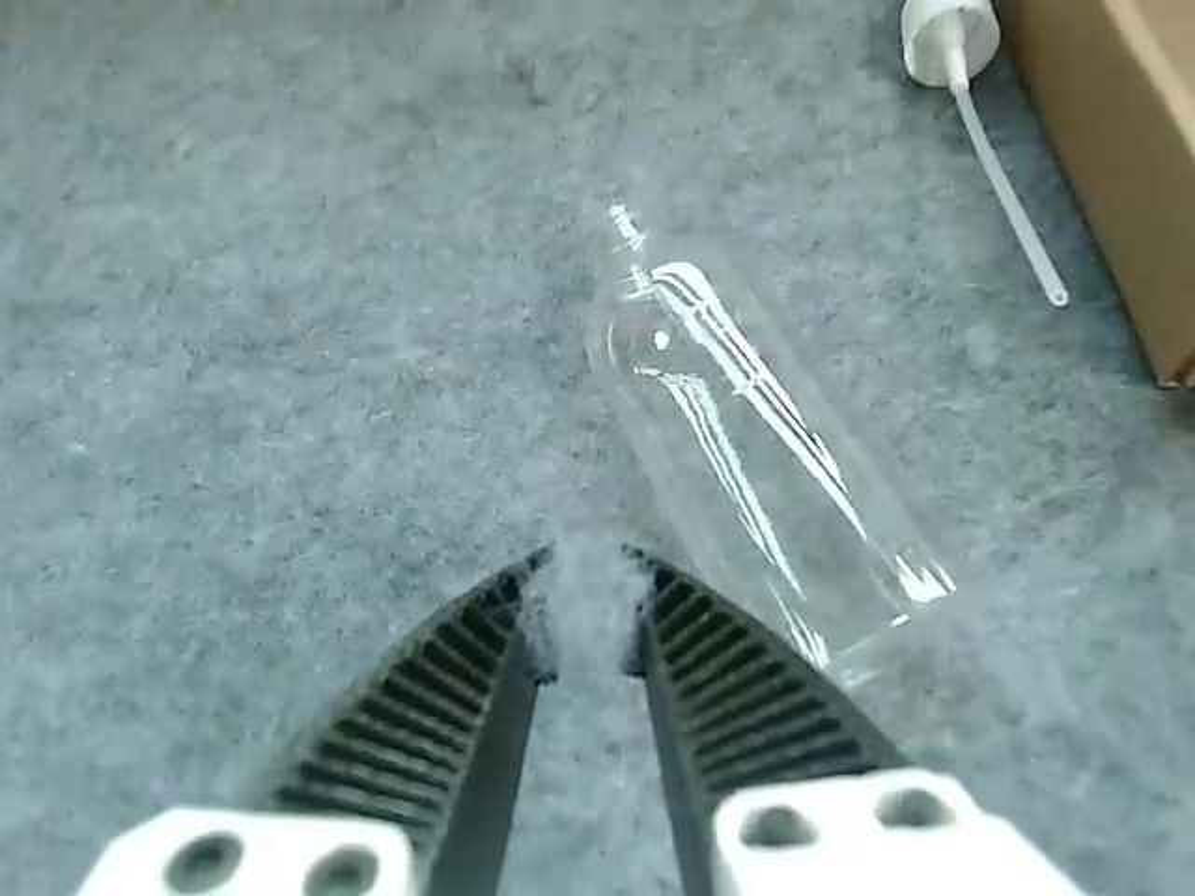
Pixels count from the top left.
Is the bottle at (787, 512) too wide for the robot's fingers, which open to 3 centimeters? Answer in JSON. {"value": true}
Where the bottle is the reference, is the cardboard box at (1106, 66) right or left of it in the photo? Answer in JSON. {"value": "right"}
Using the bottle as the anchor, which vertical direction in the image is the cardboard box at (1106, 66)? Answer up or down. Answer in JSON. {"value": "up"}
